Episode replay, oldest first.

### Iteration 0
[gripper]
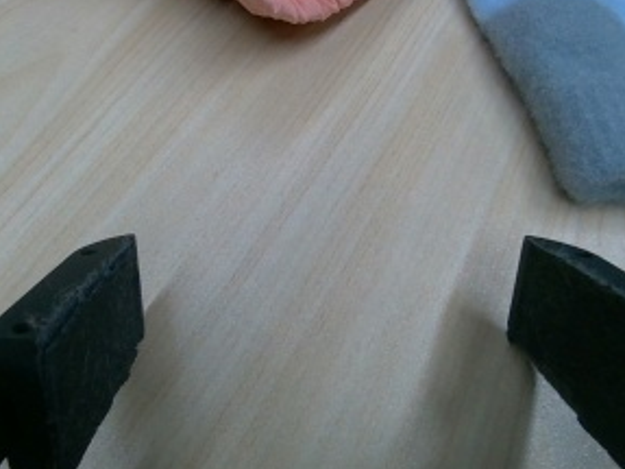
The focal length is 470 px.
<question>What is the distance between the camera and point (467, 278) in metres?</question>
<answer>The camera's distance to point (467, 278) comes out to 0.111 meters.</answer>

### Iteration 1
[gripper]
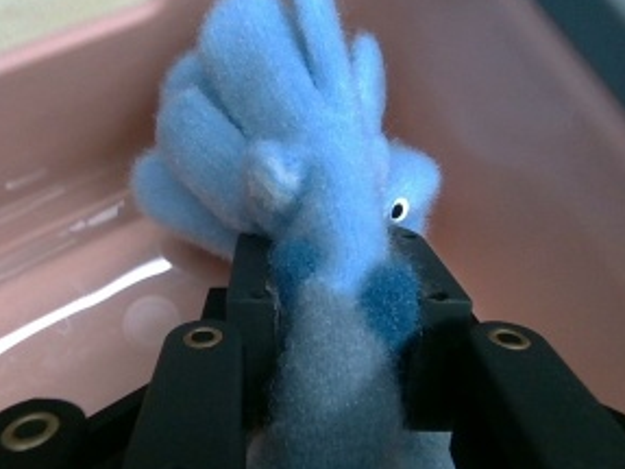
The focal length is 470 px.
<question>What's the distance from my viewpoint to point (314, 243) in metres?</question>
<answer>Point (314, 243) lies at roughly 0.085 meters from the camera.</answer>

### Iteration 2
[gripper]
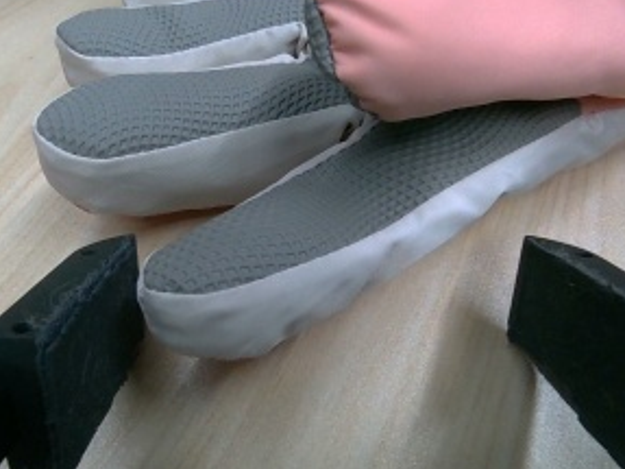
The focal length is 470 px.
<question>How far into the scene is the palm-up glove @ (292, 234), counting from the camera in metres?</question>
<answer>The camera sees the palm-up glove @ (292, 234) at a depth of 0.087 meters.</answer>
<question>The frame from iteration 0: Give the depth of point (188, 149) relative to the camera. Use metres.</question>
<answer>Point (188, 149) lies at roughly 0.124 meters from the camera.</answer>

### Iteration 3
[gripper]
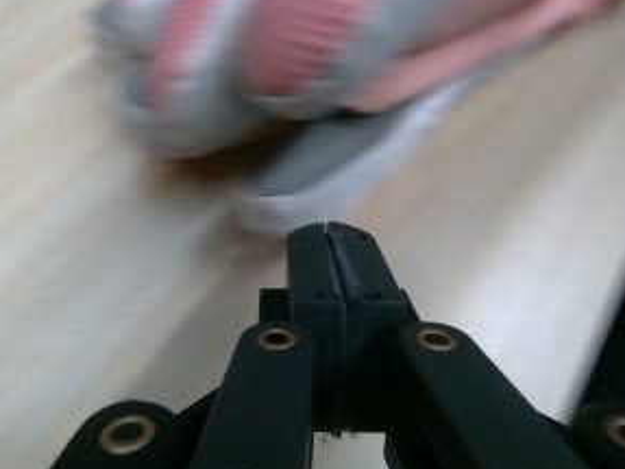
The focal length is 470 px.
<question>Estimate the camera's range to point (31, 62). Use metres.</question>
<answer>Point (31, 62) sits 0.152 meters from the camera.</answer>
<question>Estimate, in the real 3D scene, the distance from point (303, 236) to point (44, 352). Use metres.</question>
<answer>Measured point to point, point (303, 236) and point (44, 352) are 0.078 meters apart.</answer>
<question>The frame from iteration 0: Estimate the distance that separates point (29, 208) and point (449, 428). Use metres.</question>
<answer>The real-world distance between point (29, 208) and point (449, 428) is approximately 0.109 meters.</answer>
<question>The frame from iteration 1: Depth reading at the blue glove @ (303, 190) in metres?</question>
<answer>The depth of the blue glove @ (303, 190) is 0.089 meters.</answer>
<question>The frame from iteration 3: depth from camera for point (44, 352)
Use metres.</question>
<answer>Measured from the camera, point (44, 352) is 0.119 meters away.</answer>
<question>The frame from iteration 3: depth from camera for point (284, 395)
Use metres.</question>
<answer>The photo places point (284, 395) at a depth of 0.060 meters.</answer>
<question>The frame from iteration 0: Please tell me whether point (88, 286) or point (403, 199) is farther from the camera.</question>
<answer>Depth comparison of point (88, 286) and point (403, 199): the farther is point (403, 199).</answer>
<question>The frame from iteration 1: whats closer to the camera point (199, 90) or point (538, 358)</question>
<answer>Looking at point (199, 90) and point (538, 358), what sits nearer the lens is point (538, 358).</answer>
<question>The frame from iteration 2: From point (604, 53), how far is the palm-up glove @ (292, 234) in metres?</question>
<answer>From point (604, 53) to the palm-up glove @ (292, 234) it is 0.068 meters.</answer>
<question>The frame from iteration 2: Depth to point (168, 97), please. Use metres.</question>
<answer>The z-distance from the camera to point (168, 97) is 0.094 meters.</answer>
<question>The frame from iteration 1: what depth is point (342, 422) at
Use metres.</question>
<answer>The depth at point (342, 422) is 0.073 meters.</answer>
